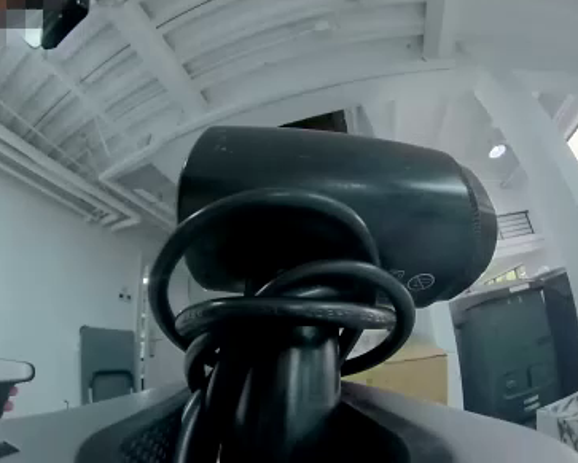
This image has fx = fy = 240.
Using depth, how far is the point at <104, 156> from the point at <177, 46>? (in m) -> approx 1.205 m
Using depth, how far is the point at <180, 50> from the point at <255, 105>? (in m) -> approx 0.612 m
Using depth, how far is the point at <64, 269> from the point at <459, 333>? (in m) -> approx 2.947 m
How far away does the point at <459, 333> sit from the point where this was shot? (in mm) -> Around 1011 mm.
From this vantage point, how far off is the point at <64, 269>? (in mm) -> 1628 mm.
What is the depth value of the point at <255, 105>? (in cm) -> Estimated at 149.6 cm.
